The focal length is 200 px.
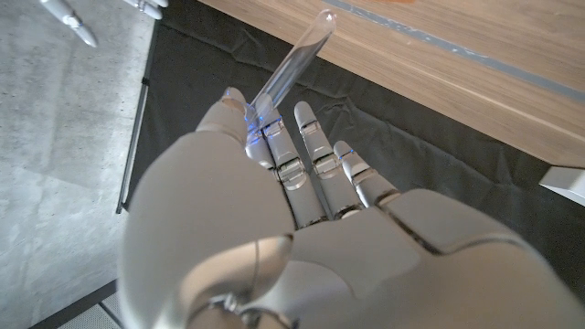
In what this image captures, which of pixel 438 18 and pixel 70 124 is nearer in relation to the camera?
pixel 438 18

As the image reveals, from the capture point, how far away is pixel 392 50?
1.150 feet

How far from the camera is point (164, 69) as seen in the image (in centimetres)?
80.5

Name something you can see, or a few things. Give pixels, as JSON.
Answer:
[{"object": "tube", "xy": [291, 66]}]

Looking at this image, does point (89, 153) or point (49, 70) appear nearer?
point (49, 70)

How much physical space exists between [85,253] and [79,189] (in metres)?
0.38

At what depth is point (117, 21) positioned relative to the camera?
0.72 meters

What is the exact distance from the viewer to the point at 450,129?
1.623 ft

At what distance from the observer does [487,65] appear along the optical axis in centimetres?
26.7

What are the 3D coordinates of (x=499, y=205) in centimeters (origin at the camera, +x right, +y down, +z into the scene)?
(49.5, 7.6, 47.7)

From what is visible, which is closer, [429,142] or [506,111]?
[506,111]

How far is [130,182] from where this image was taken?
3.101 ft

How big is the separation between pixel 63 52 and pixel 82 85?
0.10m

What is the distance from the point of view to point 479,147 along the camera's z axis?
48.3cm

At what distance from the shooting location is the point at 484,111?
37.9 centimetres

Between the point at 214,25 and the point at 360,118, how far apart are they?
1.890 ft

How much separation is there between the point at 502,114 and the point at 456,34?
0.22 meters

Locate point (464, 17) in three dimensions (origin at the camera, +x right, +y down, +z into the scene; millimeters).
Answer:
(190, -150, 219)
